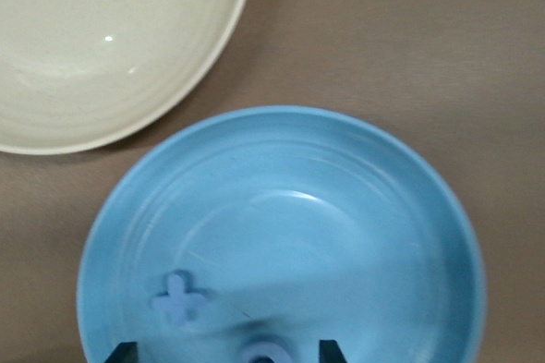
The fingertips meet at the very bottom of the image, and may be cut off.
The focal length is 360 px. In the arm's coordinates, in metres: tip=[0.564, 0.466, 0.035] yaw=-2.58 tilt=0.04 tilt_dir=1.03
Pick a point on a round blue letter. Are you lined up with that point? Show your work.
Round blue letter: at (265, 360)
Going straight down, the gripper lands at: (234, 319)
Error right in the picture ≈ 0.017 m
Error up in the picture ≈ -0.025 m
Picture right, in the arm's axes = (cos(yaw), sin(yaw)) = (cos(-2.58), sin(-2.58)) = (-0.846, -0.533)
Picture up, in the arm's axes = (-sin(yaw), cos(yaw)) = (0.533, -0.846)
Move = error right × picture right + error up × picture up = 0.017 × (-0.846, -0.533) + (-0.025) × (0.533, -0.846) = (-0.028, 0.012) m
Target = tip + move = (0.564, 0.466) + (-0.028, 0.012) = (0.536, 0.478) m
Length of the move = √((-0.028)² + 0.012²) = 0.030 m
Lined up (within 0.02 m)? 0.030 ≥ 0.02, so no
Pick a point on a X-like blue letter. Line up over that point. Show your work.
X-like blue letter: at (180, 299)
Going straight down, the gripper lands at: (234, 319)
Error right in the picture ≈ -0.029 m
Error up in the picture ≈ 0.012 m
Picture right, in the arm's axes = (cos(yaw), sin(yaw)) = (cos(-2.58), sin(-2.58)) = (-0.846, -0.533)
Picture up, in the arm's axes = (-sin(yaw), cos(yaw)) = (0.533, -0.846)
Move = error right × picture right + error up × picture up = -0.029 × (-0.846, -0.533) + 0.012 × (0.533, -0.846) = (0.031, 0.005) m
Target = tip + move = (0.564, 0.466) + (0.031, 0.005) = (0.595, 0.471) m
Length of the move = √(0.031² + 0.005²) = 0.031 m
Lined up before moving (within 0.02 m)? 0.031 ≥ 0.02, so no
